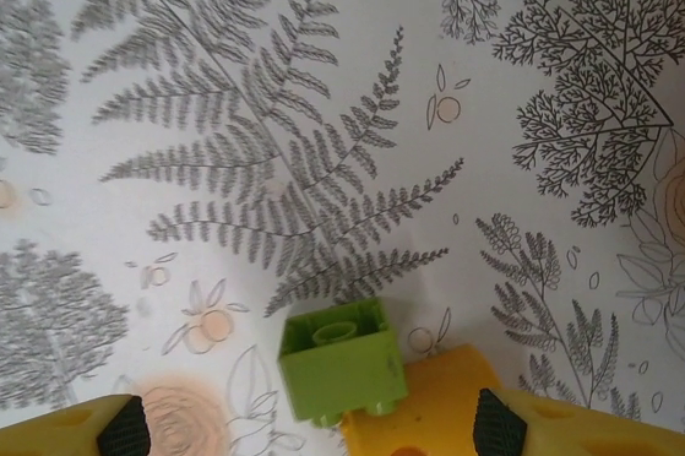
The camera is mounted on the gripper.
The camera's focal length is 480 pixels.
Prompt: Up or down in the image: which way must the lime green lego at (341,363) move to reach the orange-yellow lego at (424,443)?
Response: Down

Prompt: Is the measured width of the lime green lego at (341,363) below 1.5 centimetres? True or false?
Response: False

